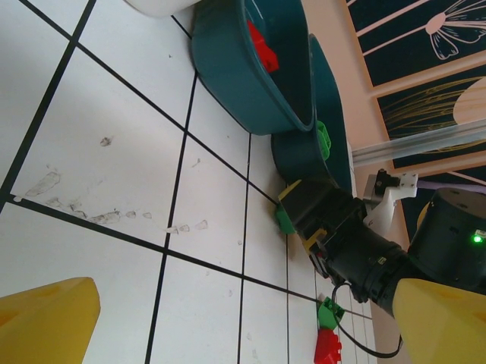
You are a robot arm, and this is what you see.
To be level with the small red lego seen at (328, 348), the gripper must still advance eighteen centimetres.
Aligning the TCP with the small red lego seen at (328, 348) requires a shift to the right.
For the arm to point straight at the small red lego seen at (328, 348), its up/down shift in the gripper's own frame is twenty-nine centimetres down.
